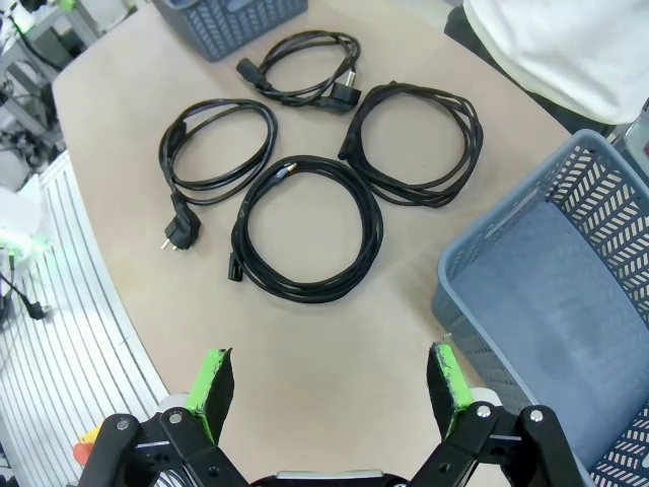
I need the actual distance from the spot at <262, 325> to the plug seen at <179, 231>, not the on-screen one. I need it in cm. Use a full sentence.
The distance of the spot at <262, 325> from the plug seen at <179, 231> is about 14.1 centimetres.

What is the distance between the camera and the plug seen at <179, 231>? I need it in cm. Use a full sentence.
The distance between the lens and the plug seen at <179, 231> is 39.6 centimetres.

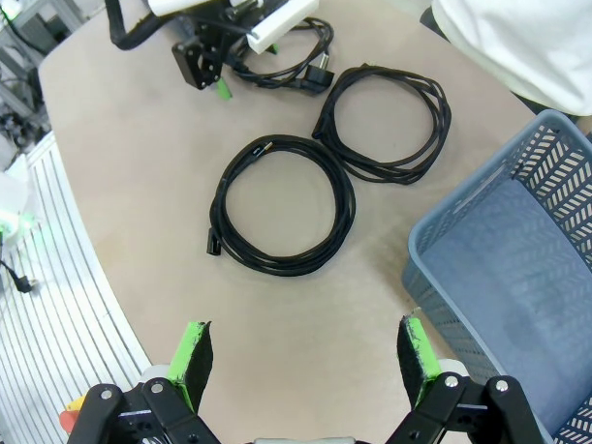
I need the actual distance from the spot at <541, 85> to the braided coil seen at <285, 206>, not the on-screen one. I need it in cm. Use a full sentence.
The distance of the spot at <541, 85> from the braided coil seen at <285, 206> is about 38.4 centimetres.

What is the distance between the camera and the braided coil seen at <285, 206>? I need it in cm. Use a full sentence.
The distance between the lens and the braided coil seen at <285, 206> is 40.5 centimetres.

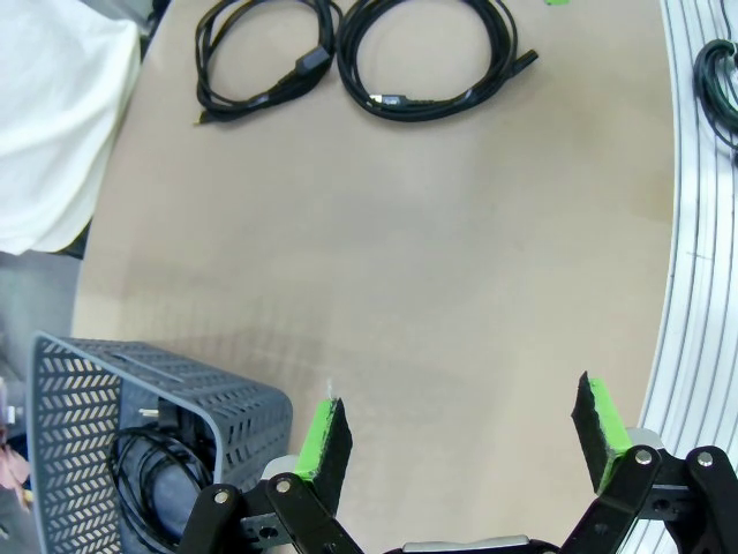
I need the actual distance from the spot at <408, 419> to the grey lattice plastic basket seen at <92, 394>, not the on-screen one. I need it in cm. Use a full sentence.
The distance of the spot at <408, 419> from the grey lattice plastic basket seen at <92, 394> is about 31.2 centimetres.

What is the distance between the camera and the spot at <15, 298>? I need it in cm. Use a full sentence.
The distance between the lens and the spot at <15, 298> is 173.6 centimetres.

